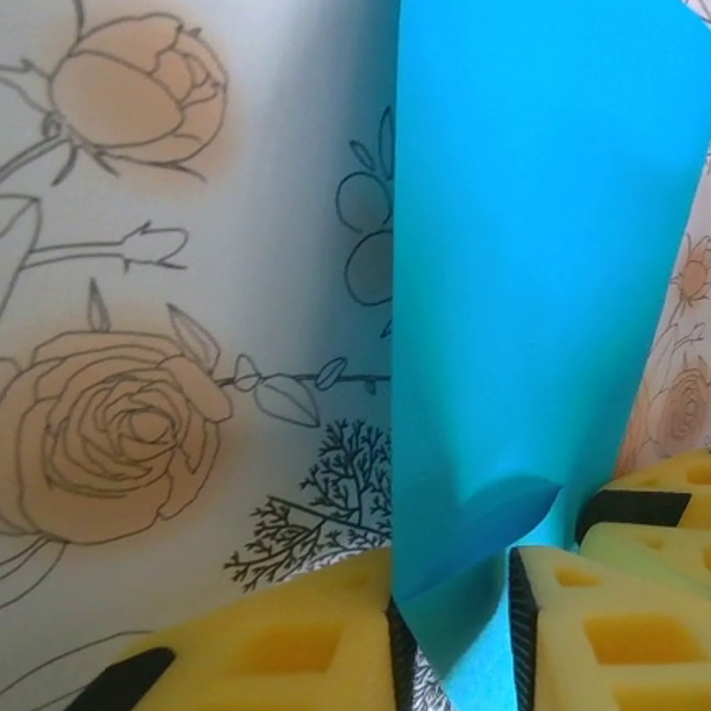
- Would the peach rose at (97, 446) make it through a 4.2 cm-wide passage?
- Yes
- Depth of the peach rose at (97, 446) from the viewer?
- 7 cm
